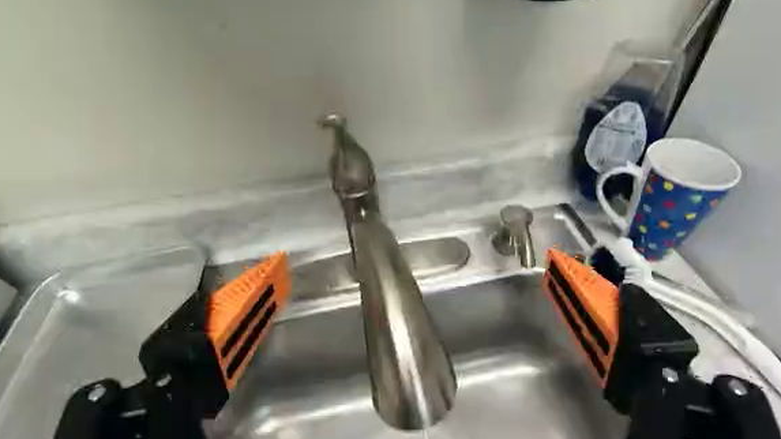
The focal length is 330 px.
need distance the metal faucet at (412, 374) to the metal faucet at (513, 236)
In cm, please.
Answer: 29.9cm
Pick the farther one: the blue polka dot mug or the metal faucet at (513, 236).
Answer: The metal faucet
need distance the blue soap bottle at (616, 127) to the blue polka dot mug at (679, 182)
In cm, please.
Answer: 9.6cm
